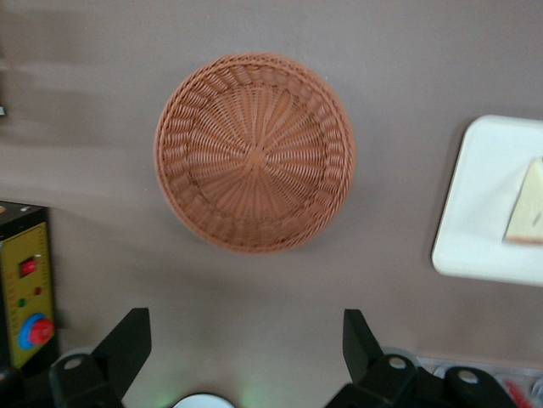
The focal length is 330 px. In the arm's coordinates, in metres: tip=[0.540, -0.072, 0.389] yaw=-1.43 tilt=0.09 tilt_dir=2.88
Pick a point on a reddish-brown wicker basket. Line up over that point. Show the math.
Reddish-brown wicker basket: at (254, 153)
Going straight down, the gripper lands at: (273, 181)
Error right in the picture ≈ -0.029 m
Error up in the picture ≈ 0.046 m
Picture right, in the arm's axes = (cos(yaw), sin(yaw)) = (cos(-1.43), sin(-1.43)) = (0.140, -0.990)
Picture up, in the arm's axes = (-sin(yaw), cos(yaw)) = (0.990, 0.140)
Move = error right × picture right + error up × picture up = -0.029 × (0.140, -0.990) + 0.046 × (0.990, 0.140) = (0.041, 0.035) m
Goal = tip + move = (0.540, -0.072) + (0.041, 0.035) = (0.581, -0.037) m
Length of the move = √(0.041² + 0.035²) = 0.054 m
Lined up to begin with (within 0.02 m)? 0.054 ≥ 0.02, so no
